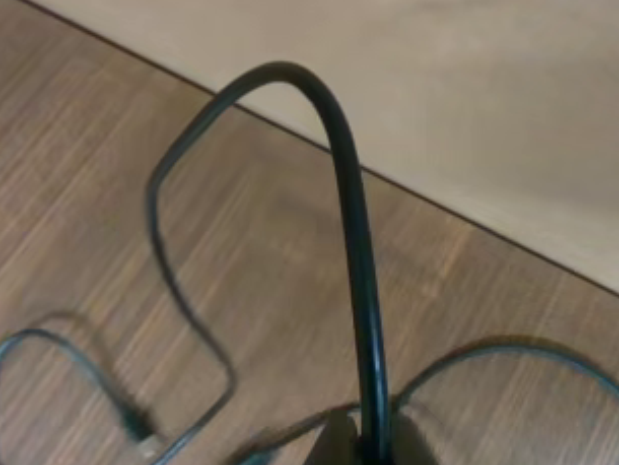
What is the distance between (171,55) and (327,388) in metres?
0.20

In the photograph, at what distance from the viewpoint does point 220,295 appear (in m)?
0.34

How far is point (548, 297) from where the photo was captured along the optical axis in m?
0.34

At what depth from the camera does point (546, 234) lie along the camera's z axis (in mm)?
325

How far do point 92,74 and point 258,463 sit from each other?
23.4 centimetres

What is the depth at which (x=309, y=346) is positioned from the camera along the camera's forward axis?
0.34 m

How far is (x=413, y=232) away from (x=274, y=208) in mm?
76

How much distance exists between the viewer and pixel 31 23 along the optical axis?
1.308 ft

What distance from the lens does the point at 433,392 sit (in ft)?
1.07

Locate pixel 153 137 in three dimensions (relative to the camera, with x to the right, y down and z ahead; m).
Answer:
(-0.086, -0.053, 0.374)

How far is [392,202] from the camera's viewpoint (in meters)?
0.36

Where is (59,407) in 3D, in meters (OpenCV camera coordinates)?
(-0.118, 0.083, 0.330)

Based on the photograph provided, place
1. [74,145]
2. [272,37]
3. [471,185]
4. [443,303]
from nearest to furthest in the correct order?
[272,37] → [471,185] → [443,303] → [74,145]

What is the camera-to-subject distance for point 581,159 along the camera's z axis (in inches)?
9.90

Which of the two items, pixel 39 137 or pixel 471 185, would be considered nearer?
pixel 471 185

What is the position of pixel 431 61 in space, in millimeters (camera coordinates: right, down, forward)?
(47, -66, 247)

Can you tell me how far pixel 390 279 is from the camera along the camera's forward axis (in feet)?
1.13

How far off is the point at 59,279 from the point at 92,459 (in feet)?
0.30

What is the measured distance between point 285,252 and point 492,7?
0.18 meters

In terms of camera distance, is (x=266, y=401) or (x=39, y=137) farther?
(x=39, y=137)

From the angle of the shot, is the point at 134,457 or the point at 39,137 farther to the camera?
the point at 39,137

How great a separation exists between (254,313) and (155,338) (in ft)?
0.16

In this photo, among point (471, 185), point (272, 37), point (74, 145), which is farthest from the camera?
point (74, 145)
